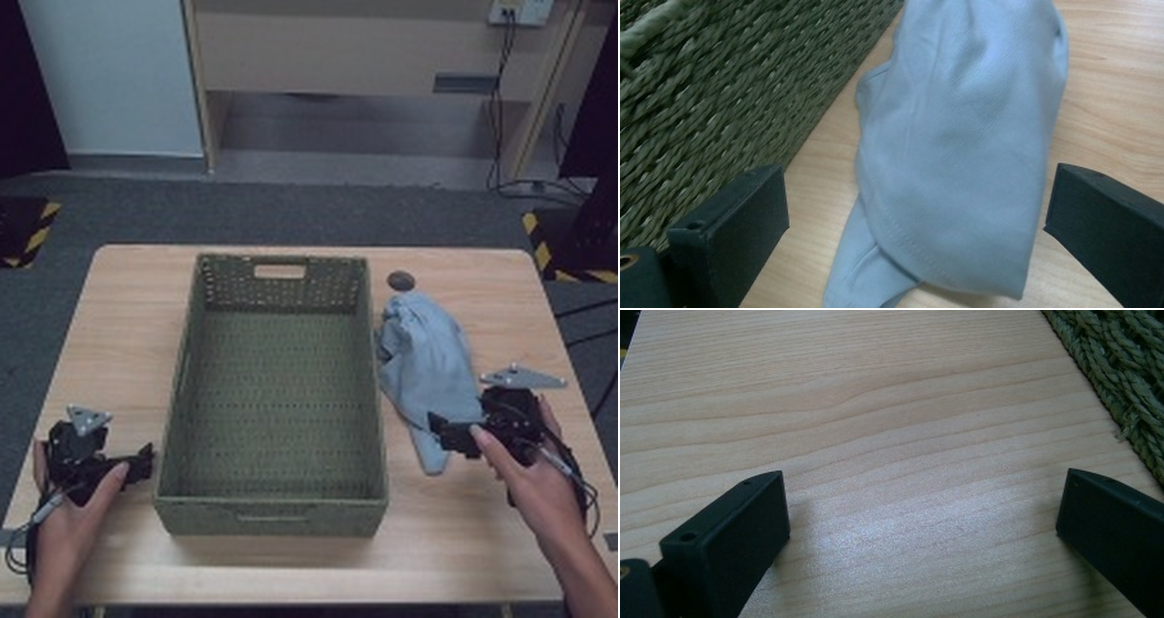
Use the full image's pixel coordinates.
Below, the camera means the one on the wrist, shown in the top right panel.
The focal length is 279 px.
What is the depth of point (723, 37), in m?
0.13
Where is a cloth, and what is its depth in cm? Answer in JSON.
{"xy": [960, 148], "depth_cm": 13.3}
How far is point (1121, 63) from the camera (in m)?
0.23
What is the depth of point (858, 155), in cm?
18.2
